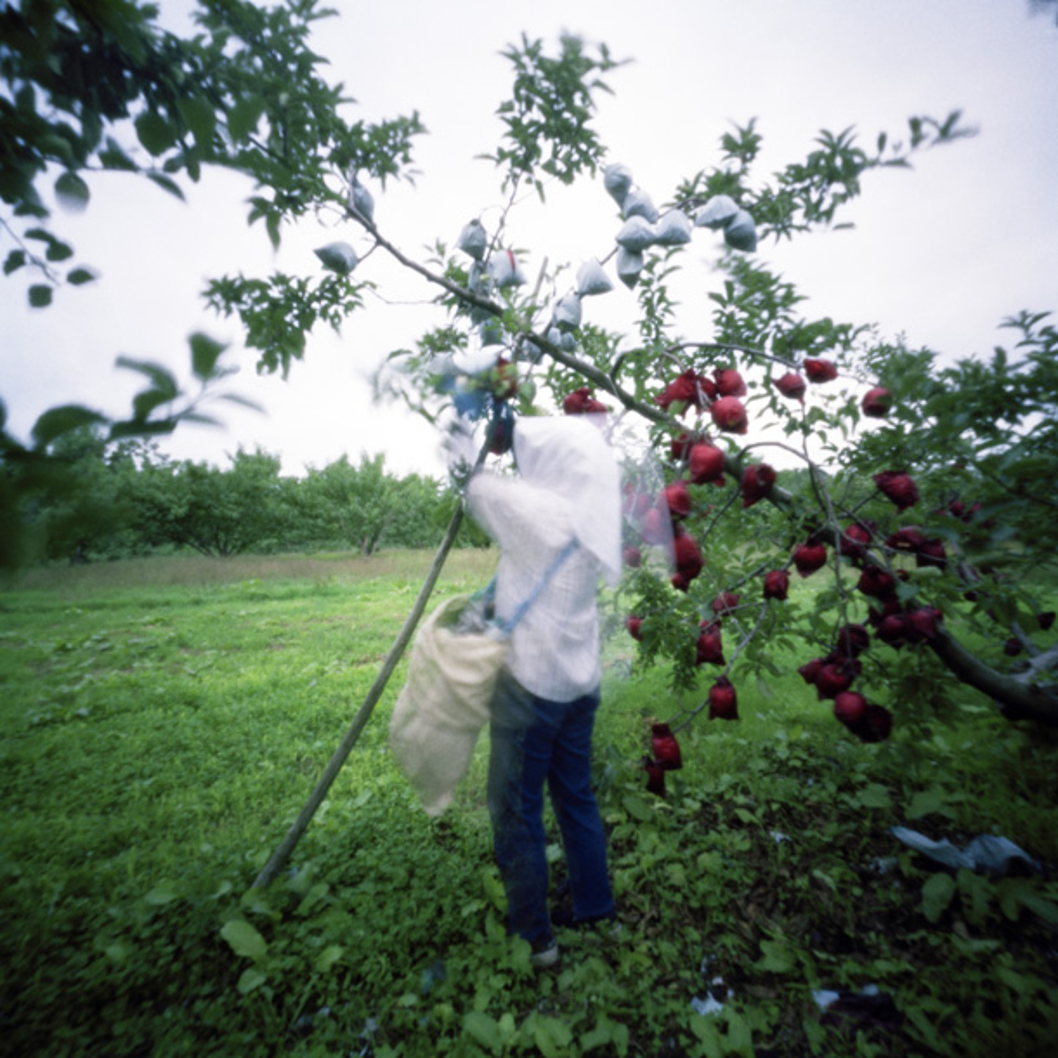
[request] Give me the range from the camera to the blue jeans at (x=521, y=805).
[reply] 1.70 meters
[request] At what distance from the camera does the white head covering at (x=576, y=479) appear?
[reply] 1.59 meters
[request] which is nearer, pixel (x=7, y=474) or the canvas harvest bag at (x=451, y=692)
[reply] pixel (x=7, y=474)
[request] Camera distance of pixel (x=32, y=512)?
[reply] 0.77 meters
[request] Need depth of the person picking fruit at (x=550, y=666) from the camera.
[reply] 1.64 meters
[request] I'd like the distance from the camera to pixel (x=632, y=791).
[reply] 2.47 meters
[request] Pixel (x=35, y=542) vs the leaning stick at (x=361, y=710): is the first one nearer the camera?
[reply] yep
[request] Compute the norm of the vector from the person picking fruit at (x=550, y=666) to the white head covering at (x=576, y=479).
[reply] 0.53 meters
